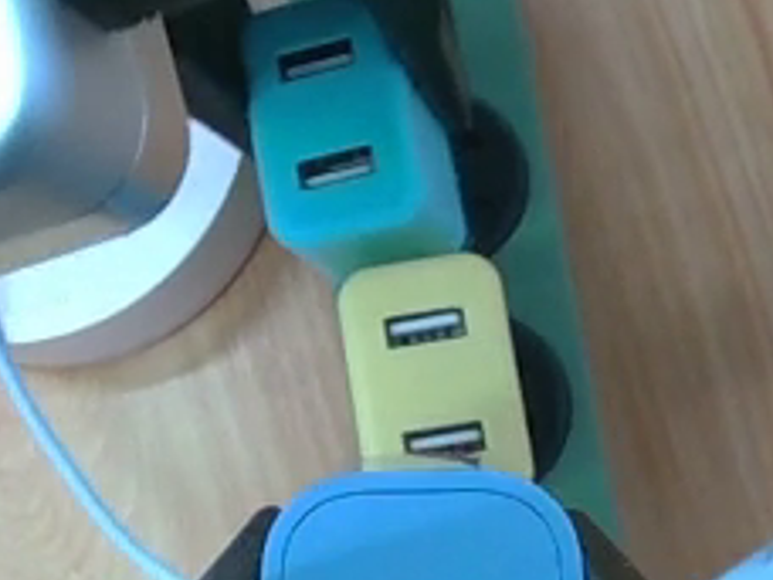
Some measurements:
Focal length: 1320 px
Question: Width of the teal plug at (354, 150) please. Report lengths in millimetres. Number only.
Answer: 29

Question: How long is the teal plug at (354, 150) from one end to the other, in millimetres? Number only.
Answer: 42

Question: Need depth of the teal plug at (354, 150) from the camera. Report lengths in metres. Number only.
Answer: 0.21

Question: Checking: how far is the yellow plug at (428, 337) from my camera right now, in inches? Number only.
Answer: 8

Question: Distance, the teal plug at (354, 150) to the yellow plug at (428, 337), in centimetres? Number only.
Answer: 3

